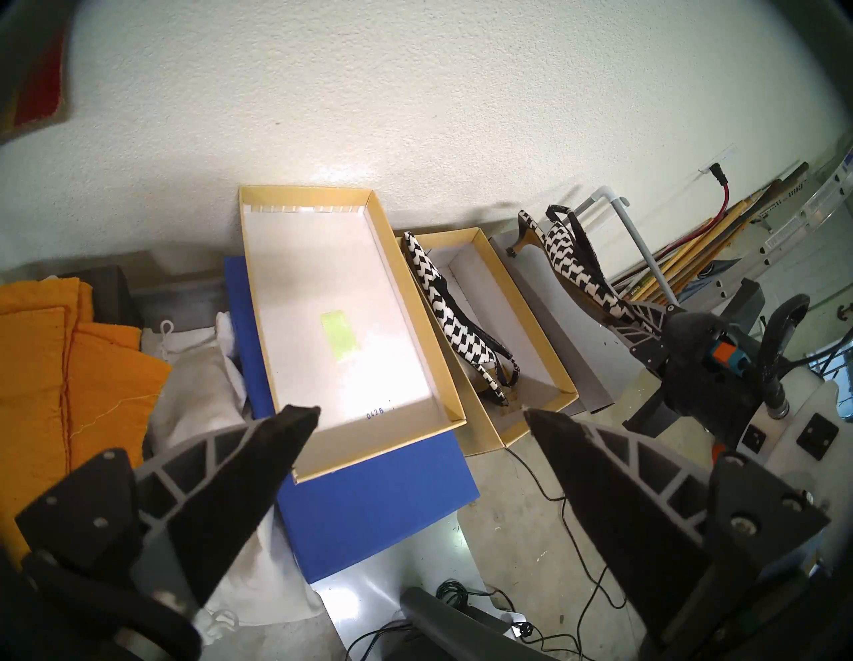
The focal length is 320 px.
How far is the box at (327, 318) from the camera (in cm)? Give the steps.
Real size ≈ 15.6 cm
Edge pixels: (259, 337), (418, 293)
Size in the image = sqrt((418 - 259)^2 + (337 - 293)^2) = 165 px
Distance from the camera = focal length * real size / size in the image = 320 * 15.6 / 165 = 30.3 cm
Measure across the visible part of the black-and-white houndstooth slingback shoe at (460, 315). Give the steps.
Real size ≈ 24.0 cm
Edge pixels: (409, 232), (503, 385)
Size in the image = sqrt((503 - 409)^2 + (385 - 232)^2) = 180 px
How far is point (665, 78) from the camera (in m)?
0.35
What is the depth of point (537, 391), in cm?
45.0
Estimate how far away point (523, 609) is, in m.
1.20
